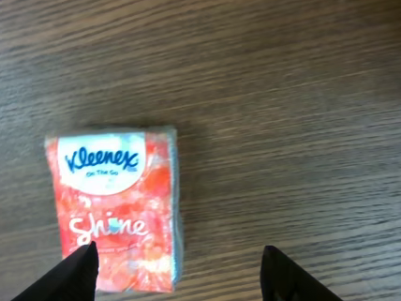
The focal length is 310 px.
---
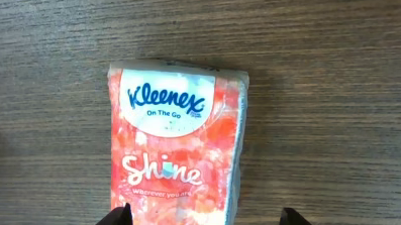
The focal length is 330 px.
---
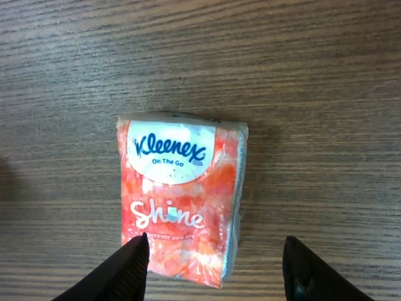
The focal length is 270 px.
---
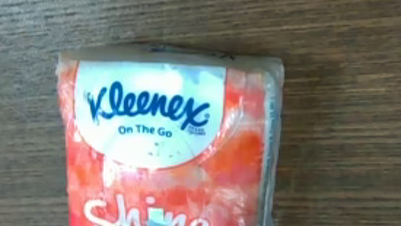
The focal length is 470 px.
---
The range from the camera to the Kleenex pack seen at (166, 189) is 11.6 cm.
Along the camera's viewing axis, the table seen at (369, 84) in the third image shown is 11.0 cm out.
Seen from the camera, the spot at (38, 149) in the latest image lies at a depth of 15.4 cm.
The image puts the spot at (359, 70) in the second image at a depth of 13.2 cm.
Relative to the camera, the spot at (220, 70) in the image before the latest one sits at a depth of 12.4 cm.
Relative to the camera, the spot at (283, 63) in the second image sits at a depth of 13.7 cm.
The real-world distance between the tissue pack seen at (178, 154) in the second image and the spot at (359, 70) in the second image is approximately 8.1 cm.
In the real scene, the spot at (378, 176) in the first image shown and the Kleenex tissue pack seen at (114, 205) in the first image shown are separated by 12.6 cm, point to point.
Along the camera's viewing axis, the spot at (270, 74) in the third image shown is 11.9 cm out.
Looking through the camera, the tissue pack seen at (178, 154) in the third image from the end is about 13.0 cm away.
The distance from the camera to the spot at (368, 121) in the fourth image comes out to 12.5 cm.
